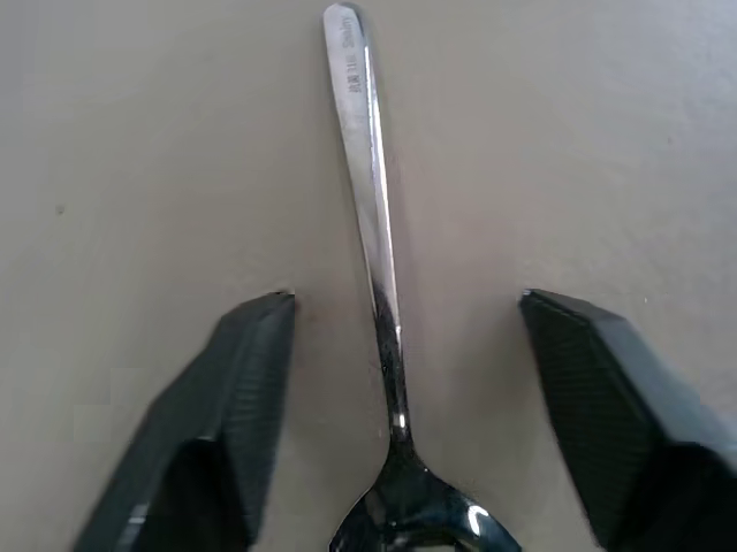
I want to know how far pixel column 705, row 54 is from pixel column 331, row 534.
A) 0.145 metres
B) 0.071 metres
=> A
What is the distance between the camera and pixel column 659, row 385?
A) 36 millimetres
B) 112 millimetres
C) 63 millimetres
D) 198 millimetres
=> C
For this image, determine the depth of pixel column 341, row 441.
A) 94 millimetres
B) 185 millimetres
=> A
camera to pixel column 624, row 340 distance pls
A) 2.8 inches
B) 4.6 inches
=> A
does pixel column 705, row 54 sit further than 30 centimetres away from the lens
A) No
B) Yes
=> A
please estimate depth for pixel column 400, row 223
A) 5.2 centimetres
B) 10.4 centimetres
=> B
